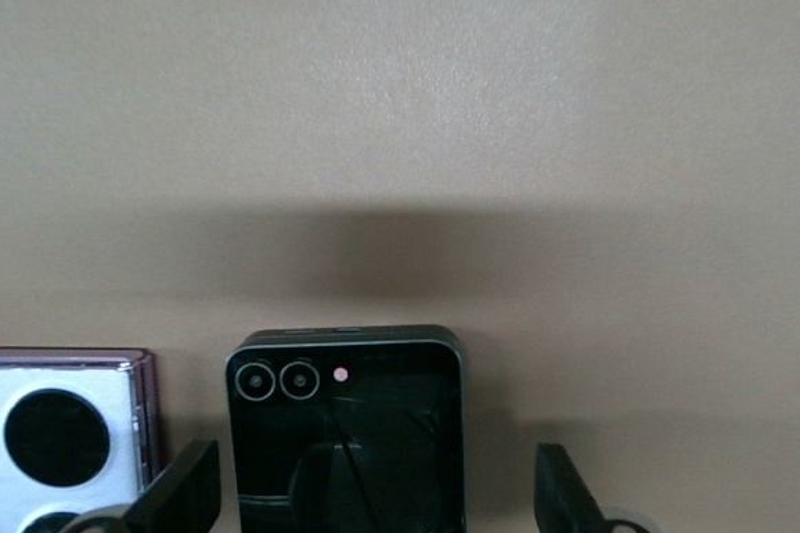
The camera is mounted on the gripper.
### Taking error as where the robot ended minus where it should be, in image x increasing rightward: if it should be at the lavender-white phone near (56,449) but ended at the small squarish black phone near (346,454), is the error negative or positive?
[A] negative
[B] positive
[B] positive

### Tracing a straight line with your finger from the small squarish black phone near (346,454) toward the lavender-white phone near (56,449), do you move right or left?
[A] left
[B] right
[A] left

